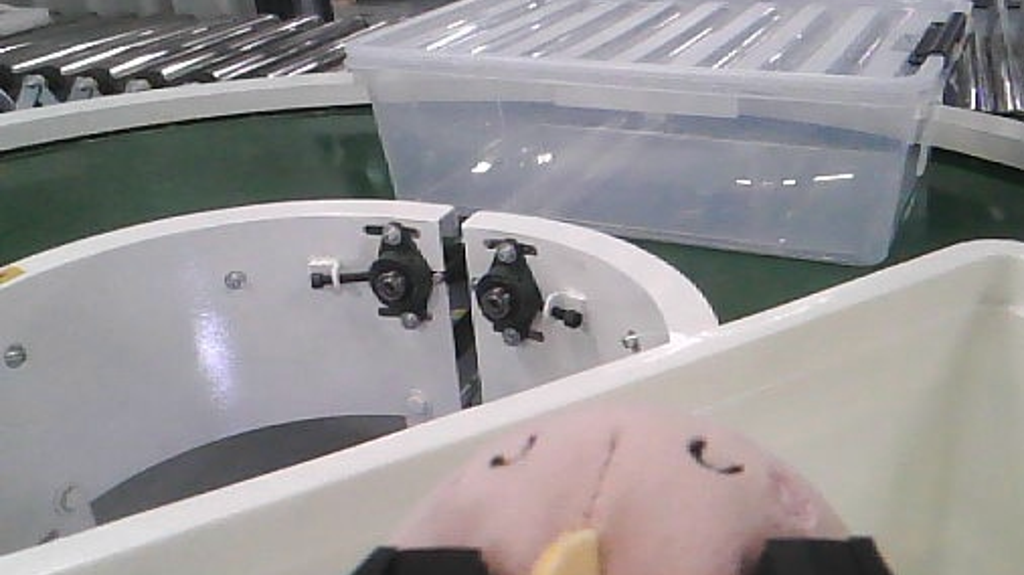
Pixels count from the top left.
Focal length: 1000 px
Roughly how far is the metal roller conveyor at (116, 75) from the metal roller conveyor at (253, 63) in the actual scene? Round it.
9 inches
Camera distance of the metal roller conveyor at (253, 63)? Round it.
73 inches
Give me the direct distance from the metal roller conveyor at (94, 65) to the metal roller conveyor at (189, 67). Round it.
7 inches
